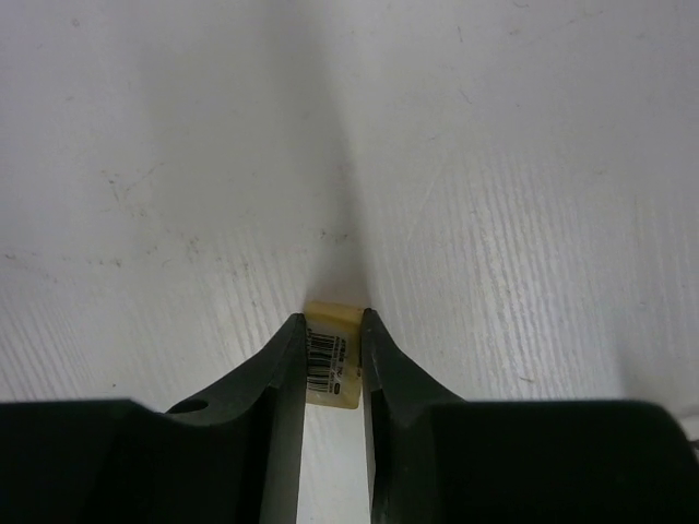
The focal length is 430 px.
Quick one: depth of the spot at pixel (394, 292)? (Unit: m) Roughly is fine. 0.15 m
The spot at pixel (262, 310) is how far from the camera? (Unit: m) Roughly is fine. 0.15 m
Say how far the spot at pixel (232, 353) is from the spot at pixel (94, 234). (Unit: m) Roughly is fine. 0.06 m
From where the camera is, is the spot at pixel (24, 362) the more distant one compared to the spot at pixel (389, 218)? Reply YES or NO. YES
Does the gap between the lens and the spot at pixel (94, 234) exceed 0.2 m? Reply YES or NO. NO
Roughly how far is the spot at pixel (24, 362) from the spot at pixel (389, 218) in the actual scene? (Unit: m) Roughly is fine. 0.15 m
